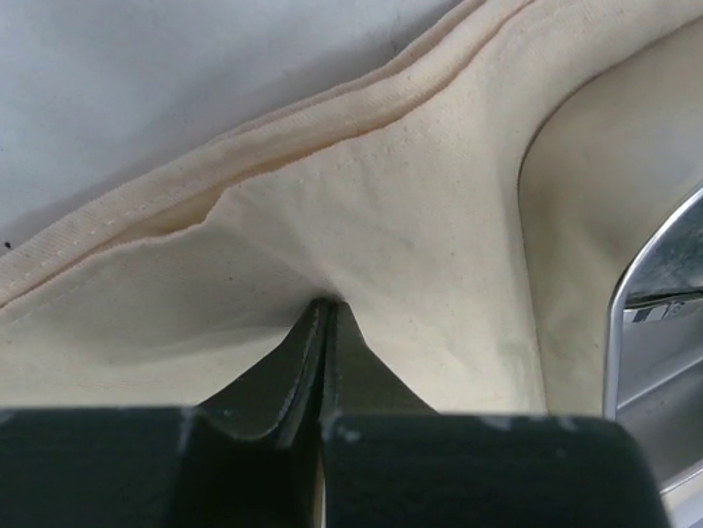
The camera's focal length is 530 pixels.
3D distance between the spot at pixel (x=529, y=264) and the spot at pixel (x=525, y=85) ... 6.0 cm
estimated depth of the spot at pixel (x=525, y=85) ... 12.7 cm
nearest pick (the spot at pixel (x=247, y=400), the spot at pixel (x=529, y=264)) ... The spot at pixel (x=247, y=400)
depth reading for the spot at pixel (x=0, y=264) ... 10.2 cm
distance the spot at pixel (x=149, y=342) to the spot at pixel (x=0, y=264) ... 3.7 cm
